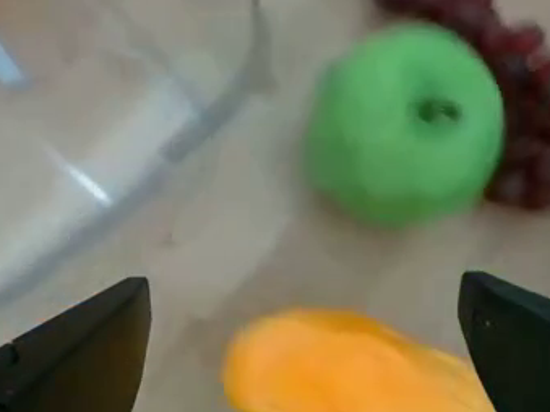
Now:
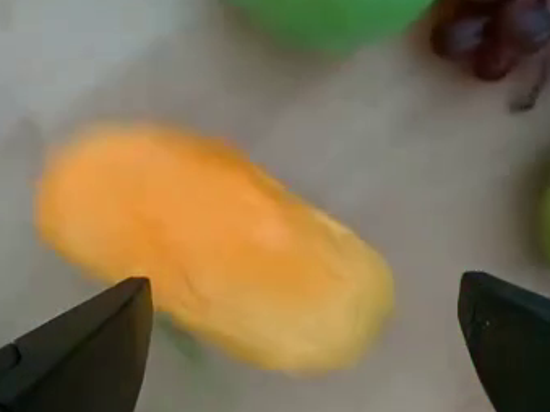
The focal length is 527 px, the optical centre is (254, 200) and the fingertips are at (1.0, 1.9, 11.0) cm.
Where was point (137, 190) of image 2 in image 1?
[298, 360]
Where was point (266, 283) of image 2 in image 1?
out of view
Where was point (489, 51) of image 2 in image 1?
[532, 191]
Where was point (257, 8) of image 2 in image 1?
[351, 210]
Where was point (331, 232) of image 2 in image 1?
[450, 367]
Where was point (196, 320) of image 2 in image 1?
out of view
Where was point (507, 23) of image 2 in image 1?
[542, 172]
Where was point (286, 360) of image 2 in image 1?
out of view
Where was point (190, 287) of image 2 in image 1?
out of view
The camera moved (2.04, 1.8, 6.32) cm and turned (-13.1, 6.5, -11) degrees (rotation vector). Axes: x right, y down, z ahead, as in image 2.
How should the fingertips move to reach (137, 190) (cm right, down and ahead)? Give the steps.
Same point in image 1: (298, 360)
Lens distortion: small
With the camera's turn undone = (298, 360) rotated by (13.1, -6.5, 11) degrees = (219, 235)
Disparity in x = 219 − 137 = 82 px
Pixels from centre = 219 − 254 = -35 px
Depth = (focal length × move right − pixels from centre × move ahead) / disparity = (527 × 2.04 − (-35) × 6.32) / 82 = (1075.08 − (-221.2)) / 82 = 1296.28 / 82 = 15.8 cm
Right of the camera = (x − centre x) × depth / focal length = (137 − 254) × 15.8 / 527 = -3.5 cm
Down from the camera = (y − centre y) × depth / focal length = (190 − 200) × 15.8 / 527 = -0.3 cm
Offset = (right, down, depth) − fingertips = (-3.5, -0.3, 15.8) − (1.0, 1.9, 11.0) = (-4.5, -2.2, 4.8) cm
Between the fingers? no
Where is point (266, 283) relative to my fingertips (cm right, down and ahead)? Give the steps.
Same point in image 1: out of view, so can't triangulate
Depth ≈ 16.3 cm
Right of the camera = (x − centre x) × depth / focal length = (266 − 254) × 16.3 / 527 = 0.4 cm
Down from the camera = (y − centre y) × depth / focal length = (283 − 200) × 16.3 / 527 = 2.6 cm
Offset = (right, down, depth) − fingertips = (0.4, 2.6, 16.3) − (1.0, 1.9, 11.0) = (-0.6, 0.7, 5.3) cm
Between the fingers? no
